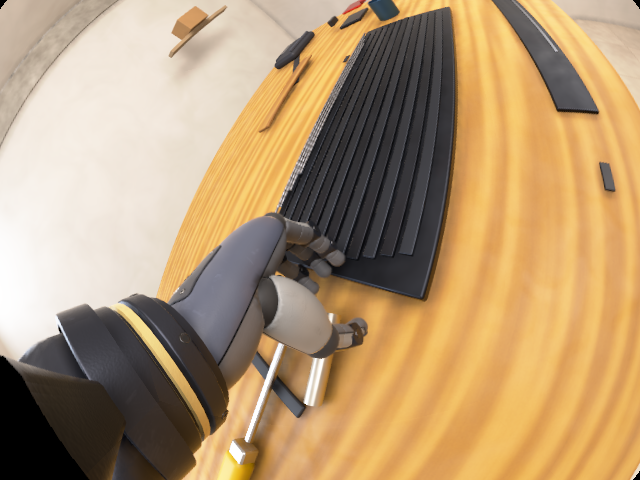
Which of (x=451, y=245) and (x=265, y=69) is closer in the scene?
(x=451, y=245)

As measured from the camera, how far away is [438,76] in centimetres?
22.1

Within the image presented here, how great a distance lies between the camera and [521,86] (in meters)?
0.16

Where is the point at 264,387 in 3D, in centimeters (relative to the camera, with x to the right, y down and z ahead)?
(-6.0, 16.0, 21.9)

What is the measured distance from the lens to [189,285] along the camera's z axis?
0.08m

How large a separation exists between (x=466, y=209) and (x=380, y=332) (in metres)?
0.13

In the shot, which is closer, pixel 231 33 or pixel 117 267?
pixel 117 267

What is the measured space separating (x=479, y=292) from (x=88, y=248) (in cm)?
197.1

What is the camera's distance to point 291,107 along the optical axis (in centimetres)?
50.4

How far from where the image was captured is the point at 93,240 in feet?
3.68

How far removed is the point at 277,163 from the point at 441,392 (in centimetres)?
41.9

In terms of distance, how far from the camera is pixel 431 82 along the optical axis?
23.1cm

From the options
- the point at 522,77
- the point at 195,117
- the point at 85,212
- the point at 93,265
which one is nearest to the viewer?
the point at 522,77

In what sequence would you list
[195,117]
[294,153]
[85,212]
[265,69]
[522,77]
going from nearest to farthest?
1. [522,77]
2. [294,153]
3. [85,212]
4. [195,117]
5. [265,69]

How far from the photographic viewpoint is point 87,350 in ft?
0.10

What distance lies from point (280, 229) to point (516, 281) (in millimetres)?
168

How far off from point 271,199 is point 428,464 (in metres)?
0.40

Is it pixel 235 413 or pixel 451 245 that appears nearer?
pixel 451 245

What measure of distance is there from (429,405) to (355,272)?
130 mm

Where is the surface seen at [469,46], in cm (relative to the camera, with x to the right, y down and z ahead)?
(22.8, -29.5, 22.5)

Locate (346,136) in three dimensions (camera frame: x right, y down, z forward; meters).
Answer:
(0.034, -0.134, 0.287)

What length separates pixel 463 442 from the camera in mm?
104

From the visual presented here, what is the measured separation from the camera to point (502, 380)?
0.357 feet
